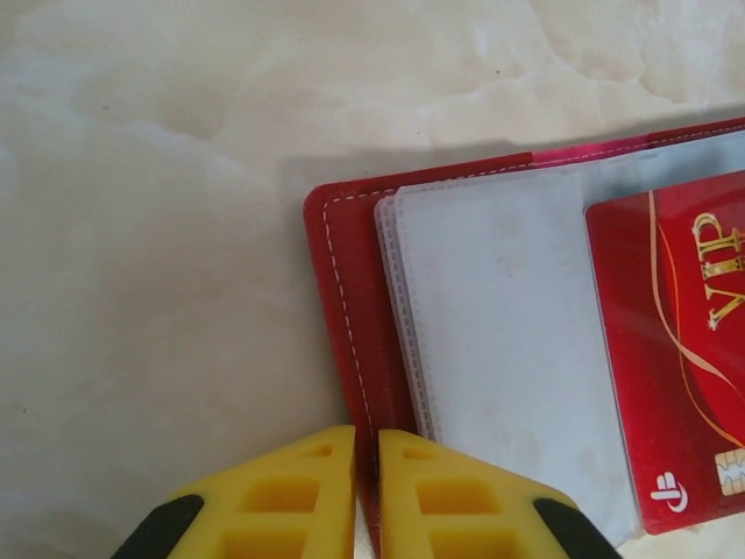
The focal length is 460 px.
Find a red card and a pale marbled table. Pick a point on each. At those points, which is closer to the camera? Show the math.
Red card: at (664, 349), depth ≈ 11.1 cm
Pale marbled table: at (151, 233), depth ≈ 8.1 cm
Compare the depths: 8.1 < 11.1
Answer: pale marbled table
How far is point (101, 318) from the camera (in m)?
0.078
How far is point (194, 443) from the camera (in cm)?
8.4
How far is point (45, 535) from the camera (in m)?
0.075
